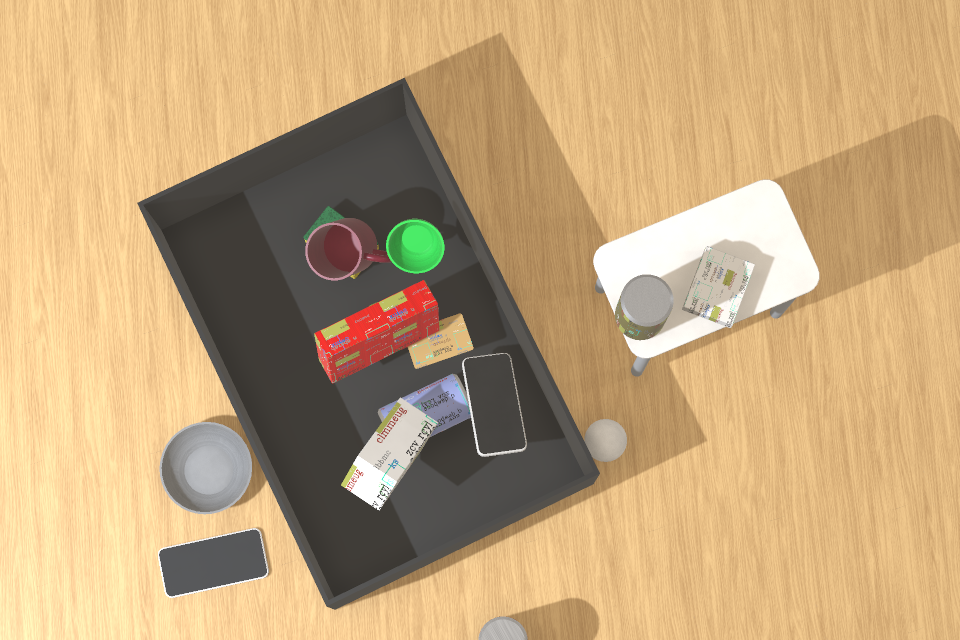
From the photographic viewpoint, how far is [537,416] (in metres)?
3.01

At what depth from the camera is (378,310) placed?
112.96 inches

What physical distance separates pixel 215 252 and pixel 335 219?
0.18 m

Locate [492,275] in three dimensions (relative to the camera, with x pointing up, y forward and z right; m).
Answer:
(0.061, 2.938, 0.017)

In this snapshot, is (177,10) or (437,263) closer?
(437,263)

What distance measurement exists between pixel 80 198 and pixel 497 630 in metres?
0.86

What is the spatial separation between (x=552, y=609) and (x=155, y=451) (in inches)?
23.54

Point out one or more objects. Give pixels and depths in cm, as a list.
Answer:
- bowl (415, 246): 293.9 cm
- phone (494, 404): 294.2 cm

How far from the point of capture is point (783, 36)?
309.9cm

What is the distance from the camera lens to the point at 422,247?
9.643 feet

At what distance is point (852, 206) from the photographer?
120.43 inches

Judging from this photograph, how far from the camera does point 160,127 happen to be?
3.08m

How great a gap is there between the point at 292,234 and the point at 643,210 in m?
0.50

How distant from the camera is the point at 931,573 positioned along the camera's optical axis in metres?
2.98

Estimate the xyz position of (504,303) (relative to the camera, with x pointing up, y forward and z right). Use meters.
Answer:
(0.023, 2.959, 0.034)

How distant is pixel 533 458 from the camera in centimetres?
299.8
